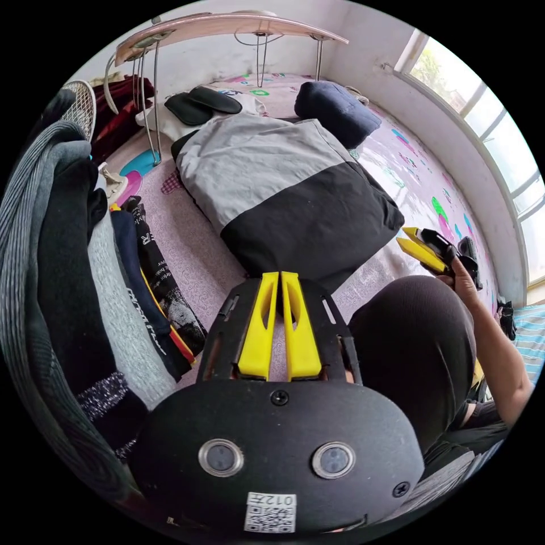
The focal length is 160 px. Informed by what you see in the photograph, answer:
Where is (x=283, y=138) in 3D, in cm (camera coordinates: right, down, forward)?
(1.8, -29.2, 25.8)

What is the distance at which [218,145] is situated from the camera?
8.95 inches

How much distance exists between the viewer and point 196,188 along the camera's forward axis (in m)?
0.234

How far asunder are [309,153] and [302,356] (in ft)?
1.185

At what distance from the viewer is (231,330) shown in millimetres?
77

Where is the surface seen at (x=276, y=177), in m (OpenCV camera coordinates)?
(0.003, -0.177, 0.249)

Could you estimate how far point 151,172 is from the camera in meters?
0.316

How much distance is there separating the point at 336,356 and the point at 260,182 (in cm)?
27.2

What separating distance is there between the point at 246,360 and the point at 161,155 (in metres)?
0.608

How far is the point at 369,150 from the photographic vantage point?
503mm

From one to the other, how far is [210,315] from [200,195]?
0.212m

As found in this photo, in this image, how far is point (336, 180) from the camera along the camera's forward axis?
26.9 cm

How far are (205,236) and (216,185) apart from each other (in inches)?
4.37

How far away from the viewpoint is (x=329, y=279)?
25.1 centimetres

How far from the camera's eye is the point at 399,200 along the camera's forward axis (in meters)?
0.452

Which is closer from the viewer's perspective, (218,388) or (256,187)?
(218,388)

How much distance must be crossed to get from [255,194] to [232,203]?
41mm

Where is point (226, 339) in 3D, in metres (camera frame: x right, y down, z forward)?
(-0.024, 0.030, 0.073)

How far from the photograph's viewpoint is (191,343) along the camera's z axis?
0.784 feet
